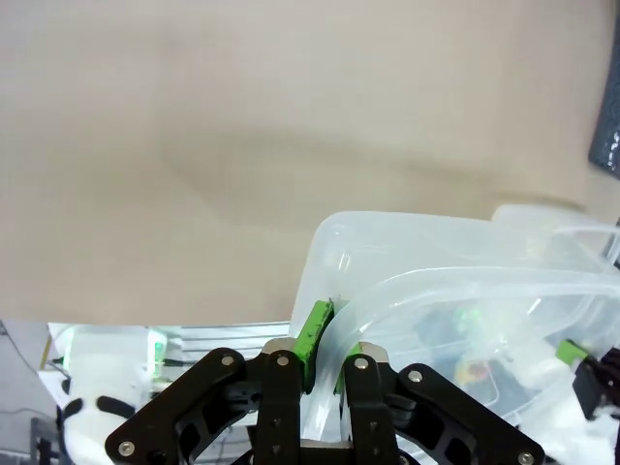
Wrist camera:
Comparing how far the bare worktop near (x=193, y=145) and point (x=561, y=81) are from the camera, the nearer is the bare worktop near (x=193, y=145).
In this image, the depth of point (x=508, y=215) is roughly 44.4 cm.
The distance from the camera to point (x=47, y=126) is 23.0 cm.
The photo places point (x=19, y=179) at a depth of 24.0 cm.
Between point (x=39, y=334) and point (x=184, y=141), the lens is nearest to point (x=184, y=141).
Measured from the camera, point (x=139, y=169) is 27.8 cm away.
